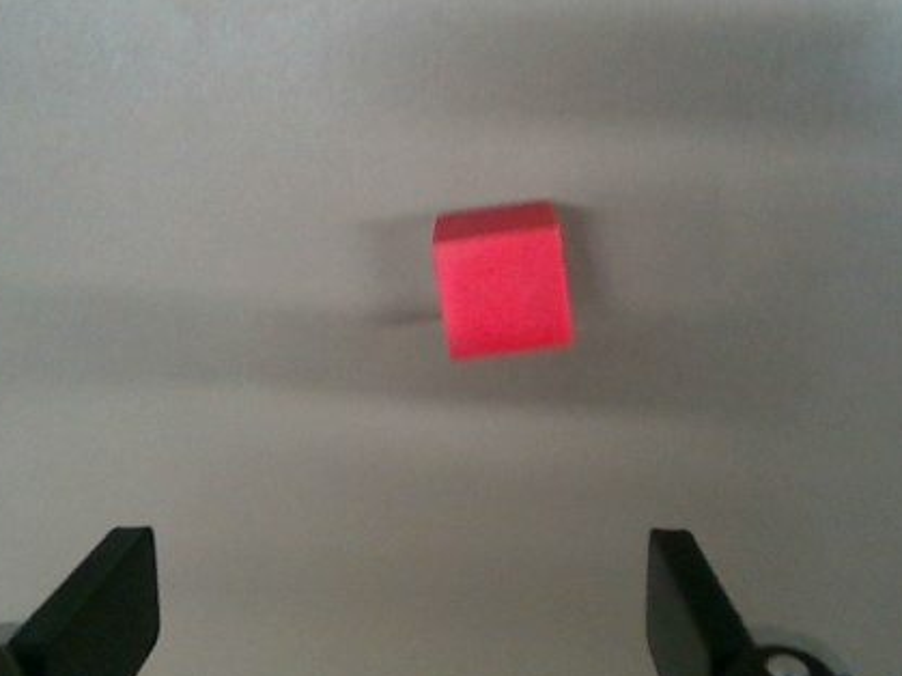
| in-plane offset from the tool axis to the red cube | right 22 millimetres, then up 59 millimetres |
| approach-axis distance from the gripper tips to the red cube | 66 millimetres |
